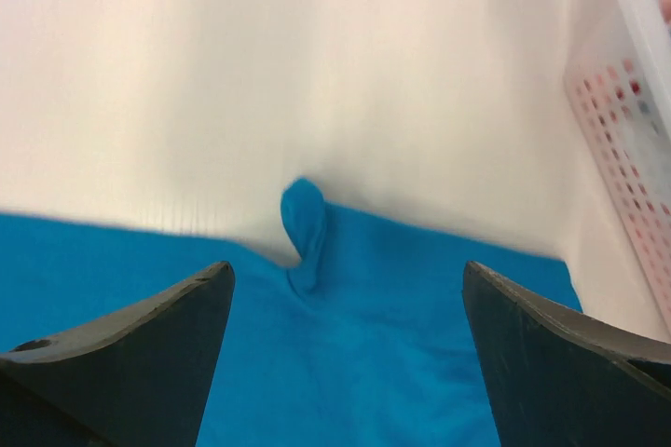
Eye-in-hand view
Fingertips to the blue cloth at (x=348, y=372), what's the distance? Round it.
~5 in
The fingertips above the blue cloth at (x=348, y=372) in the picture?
yes
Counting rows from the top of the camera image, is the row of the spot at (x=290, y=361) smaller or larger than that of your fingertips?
larger
